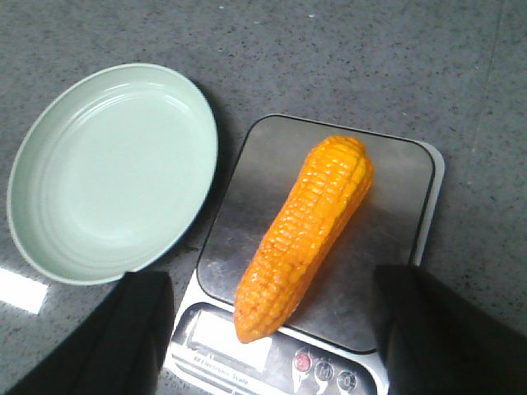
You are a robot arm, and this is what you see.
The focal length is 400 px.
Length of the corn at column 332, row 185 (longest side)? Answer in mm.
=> 142 mm.
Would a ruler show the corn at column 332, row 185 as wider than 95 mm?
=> No.
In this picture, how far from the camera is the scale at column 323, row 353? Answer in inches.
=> 10 in.
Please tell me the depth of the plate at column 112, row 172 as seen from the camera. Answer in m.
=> 0.38 m.
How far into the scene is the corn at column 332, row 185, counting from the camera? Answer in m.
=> 0.24 m.
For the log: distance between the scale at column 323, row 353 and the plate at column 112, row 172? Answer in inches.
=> 10 in.
